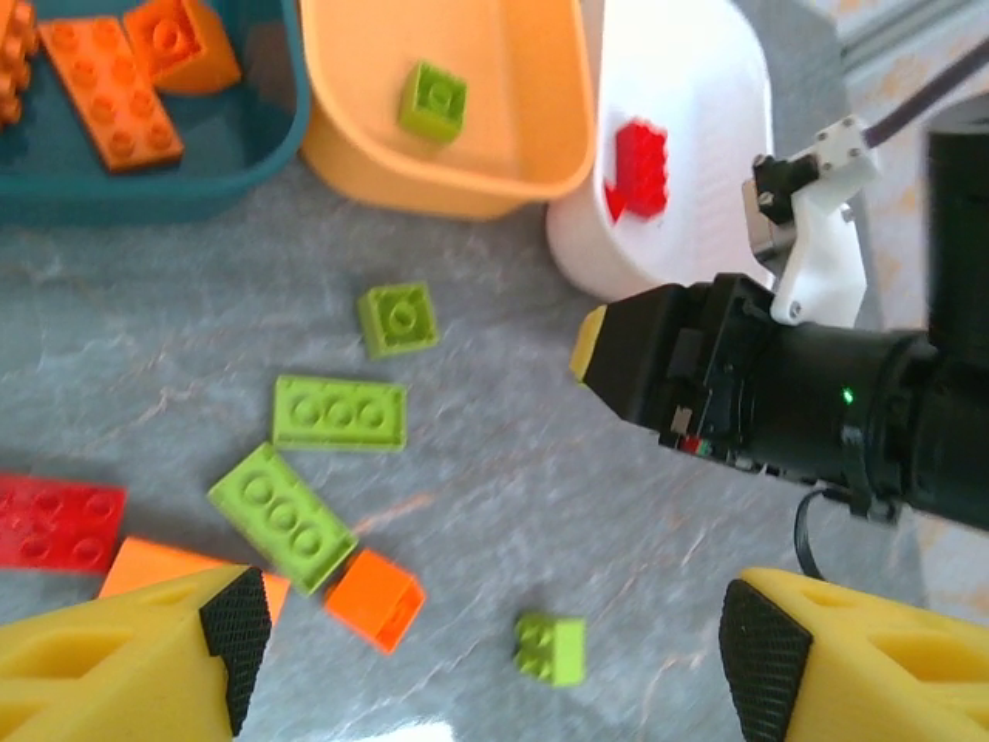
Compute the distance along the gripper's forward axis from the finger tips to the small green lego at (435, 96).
About 30.4 cm, forward only.
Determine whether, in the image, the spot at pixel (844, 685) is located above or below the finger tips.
In the image, the spot at pixel (844, 685) is below the finger tips.
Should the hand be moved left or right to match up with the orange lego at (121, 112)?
Pretty sure it's left.
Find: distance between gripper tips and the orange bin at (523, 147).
It measures 33.5 cm.
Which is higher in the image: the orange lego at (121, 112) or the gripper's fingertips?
In the image, the orange lego at (121, 112) appears higher than the gripper's fingertips.
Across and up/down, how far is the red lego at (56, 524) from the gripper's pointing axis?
The gripper should go 16.0 cm left and 7.3 cm down.
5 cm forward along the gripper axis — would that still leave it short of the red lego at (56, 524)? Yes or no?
Yes.
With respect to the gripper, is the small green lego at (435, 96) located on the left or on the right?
I'd say left.
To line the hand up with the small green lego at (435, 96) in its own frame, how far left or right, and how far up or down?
Go 3.5 cm left and 6.3 cm up.
